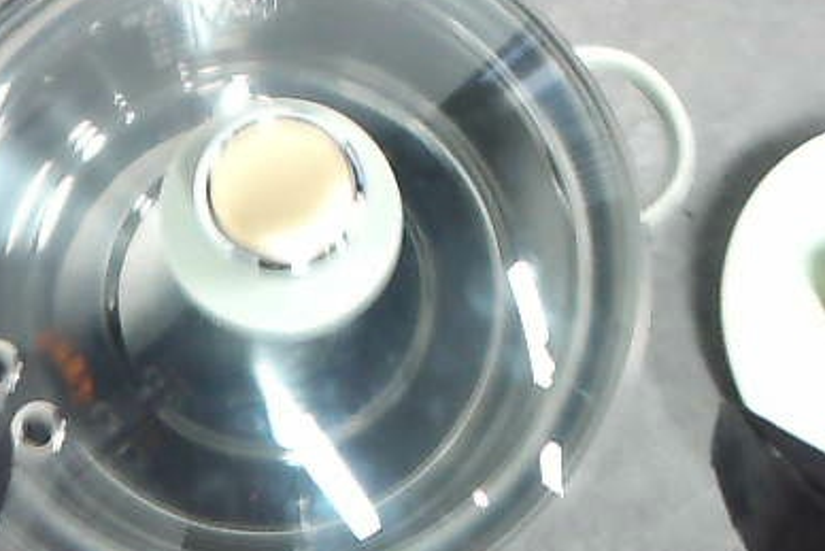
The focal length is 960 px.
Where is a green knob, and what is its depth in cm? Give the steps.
Pixel: (290, 198)
Edge pixels: (161, 208), (402, 227)
Apparent size = √((402 - 161)² + (227 - 208)²) = 242 px
Physical size ≈ 7.1 cm
Distance from the camera = focal length · physical size / apparent size = 960 · 7.1 / 242 = 28.2 cm
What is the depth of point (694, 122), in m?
0.489
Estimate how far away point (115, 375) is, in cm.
39.2
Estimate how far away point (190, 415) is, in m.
0.394
